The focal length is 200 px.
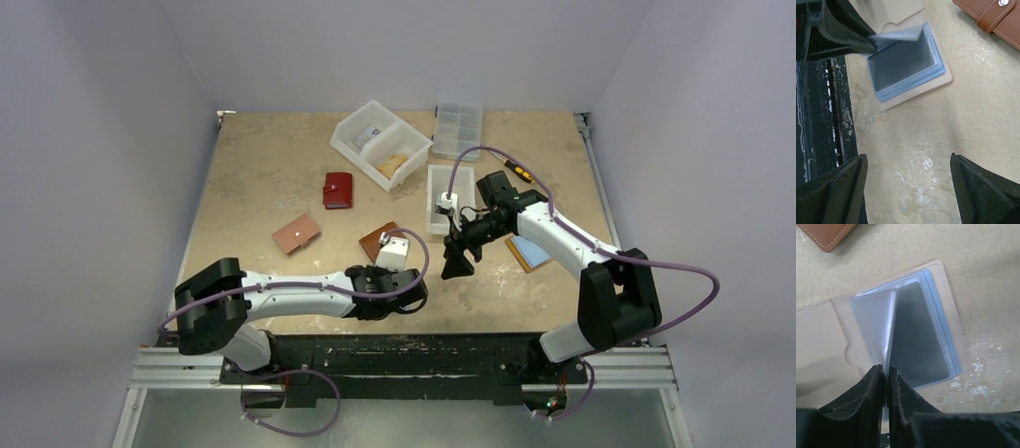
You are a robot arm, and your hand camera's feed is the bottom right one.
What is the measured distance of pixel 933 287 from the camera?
175mm

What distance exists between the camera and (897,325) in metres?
0.178

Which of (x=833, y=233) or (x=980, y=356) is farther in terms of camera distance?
(x=980, y=356)

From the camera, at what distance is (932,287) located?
0.175 m

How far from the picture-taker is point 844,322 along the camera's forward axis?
0.179 metres

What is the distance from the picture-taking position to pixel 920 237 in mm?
168

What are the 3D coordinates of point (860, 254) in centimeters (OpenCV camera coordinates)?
(-4.0, -7.0, 16.9)

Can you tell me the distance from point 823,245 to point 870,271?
41 mm

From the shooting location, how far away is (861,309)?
0.578ft

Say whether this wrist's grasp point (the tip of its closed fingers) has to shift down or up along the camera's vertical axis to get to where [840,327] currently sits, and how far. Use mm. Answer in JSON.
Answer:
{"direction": "up", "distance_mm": 33}

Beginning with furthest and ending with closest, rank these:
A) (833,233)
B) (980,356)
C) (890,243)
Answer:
1. (980,356)
2. (890,243)
3. (833,233)

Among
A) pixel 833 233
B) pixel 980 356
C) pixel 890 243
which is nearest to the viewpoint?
pixel 833 233

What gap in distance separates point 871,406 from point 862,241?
0.464 feet

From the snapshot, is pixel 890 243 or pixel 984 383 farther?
pixel 984 383

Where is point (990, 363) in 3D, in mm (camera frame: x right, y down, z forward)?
(77, 25, 190)

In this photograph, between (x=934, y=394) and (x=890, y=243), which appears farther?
(x=934, y=394)

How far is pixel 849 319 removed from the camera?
0.178 m

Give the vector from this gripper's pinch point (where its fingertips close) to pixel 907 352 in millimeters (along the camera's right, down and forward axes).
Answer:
(16, -11, 35)

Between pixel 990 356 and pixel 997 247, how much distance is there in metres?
0.094

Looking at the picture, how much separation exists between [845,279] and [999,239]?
0.134 m

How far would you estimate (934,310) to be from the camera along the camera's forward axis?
0.584 feet

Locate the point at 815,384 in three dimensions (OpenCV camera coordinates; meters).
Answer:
(-0.091, 0.048, 0.190)

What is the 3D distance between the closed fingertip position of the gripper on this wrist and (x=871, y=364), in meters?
0.043

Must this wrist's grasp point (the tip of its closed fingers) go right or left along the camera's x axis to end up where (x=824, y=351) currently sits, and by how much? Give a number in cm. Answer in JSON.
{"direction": "left", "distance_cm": 6.2}

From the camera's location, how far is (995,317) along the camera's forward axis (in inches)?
7.15

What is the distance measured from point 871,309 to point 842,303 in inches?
1.05

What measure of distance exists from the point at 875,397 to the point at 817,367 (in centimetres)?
11.9
